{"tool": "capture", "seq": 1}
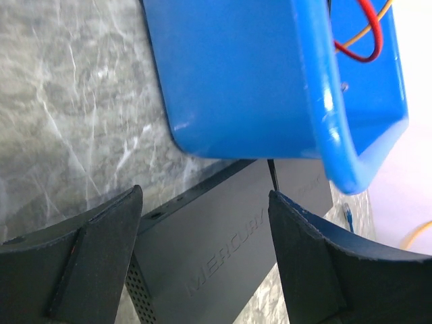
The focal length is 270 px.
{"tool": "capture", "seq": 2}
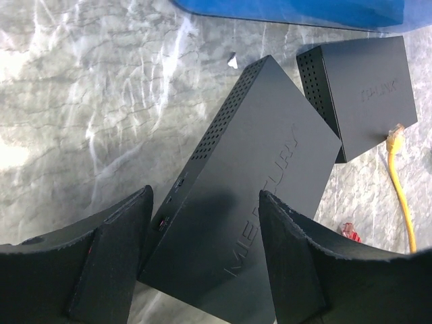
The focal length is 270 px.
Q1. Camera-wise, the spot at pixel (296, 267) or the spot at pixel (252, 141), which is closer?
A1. The spot at pixel (296, 267)

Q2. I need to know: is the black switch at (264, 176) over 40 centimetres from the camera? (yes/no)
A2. No

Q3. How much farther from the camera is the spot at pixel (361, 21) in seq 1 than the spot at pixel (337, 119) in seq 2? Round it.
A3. 18 centimetres

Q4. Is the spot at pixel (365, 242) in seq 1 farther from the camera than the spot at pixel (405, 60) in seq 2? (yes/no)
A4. No

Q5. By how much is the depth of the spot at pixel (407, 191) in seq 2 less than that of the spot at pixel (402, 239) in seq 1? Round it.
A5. 37 centimetres

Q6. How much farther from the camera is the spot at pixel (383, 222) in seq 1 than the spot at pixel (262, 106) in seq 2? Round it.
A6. 55 centimetres

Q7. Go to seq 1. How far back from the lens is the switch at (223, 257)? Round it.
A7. 20 centimetres

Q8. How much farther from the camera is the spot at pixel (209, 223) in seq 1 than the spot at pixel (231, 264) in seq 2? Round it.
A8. 3 centimetres

